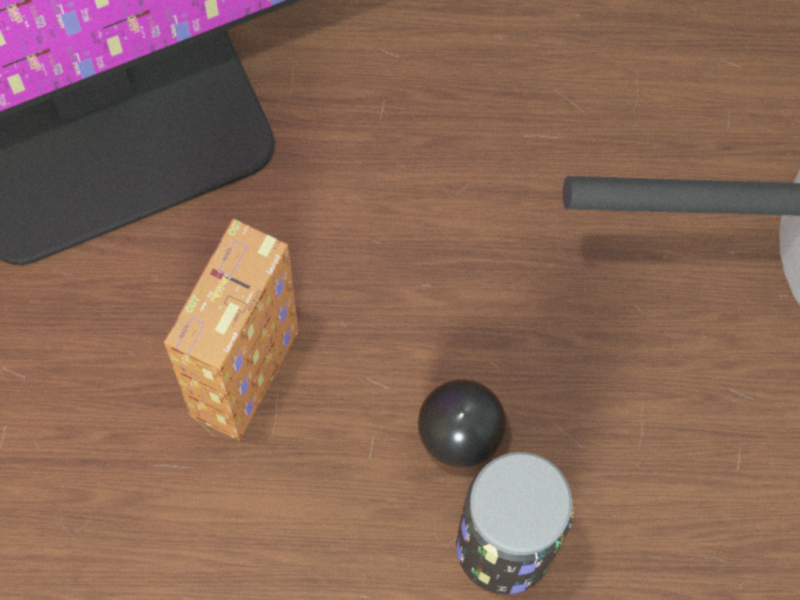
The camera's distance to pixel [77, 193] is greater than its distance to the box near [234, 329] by 0.21 m.
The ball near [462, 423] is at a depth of 1.24 m.
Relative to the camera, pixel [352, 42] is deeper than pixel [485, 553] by 0.24 m.
